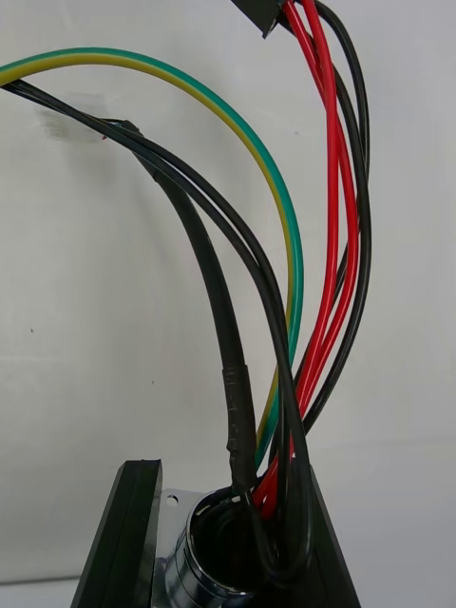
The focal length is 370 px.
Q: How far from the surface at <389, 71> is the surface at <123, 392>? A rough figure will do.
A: 20 centimeters
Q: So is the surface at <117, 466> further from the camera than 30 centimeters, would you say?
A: no
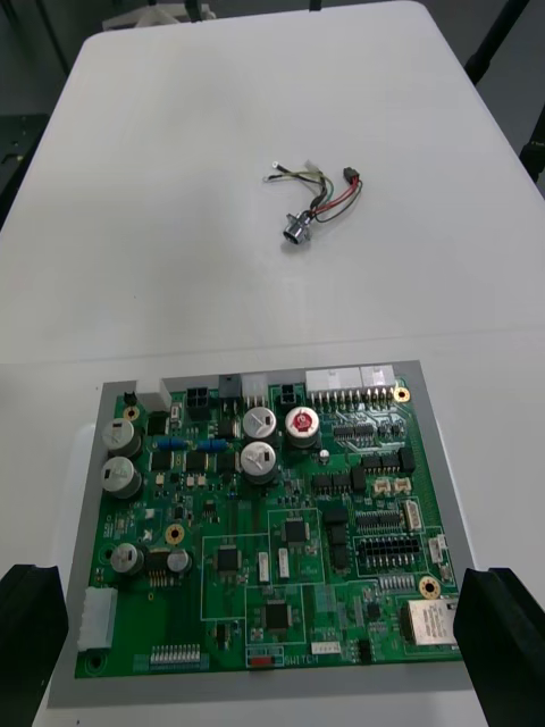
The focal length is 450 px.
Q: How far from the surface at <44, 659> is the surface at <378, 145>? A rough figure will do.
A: 71 centimeters
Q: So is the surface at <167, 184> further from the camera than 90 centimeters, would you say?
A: no
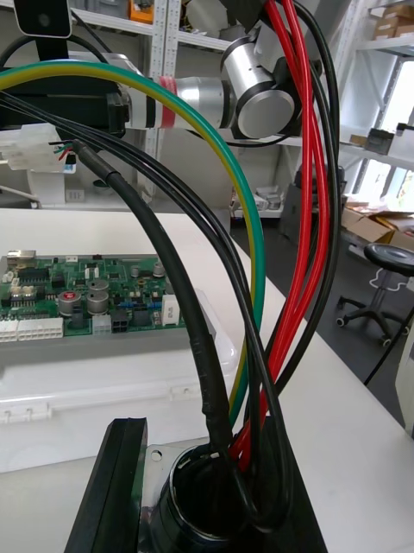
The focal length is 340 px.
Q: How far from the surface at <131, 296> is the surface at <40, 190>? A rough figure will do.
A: 236 centimeters
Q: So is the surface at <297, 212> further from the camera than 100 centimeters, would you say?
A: yes
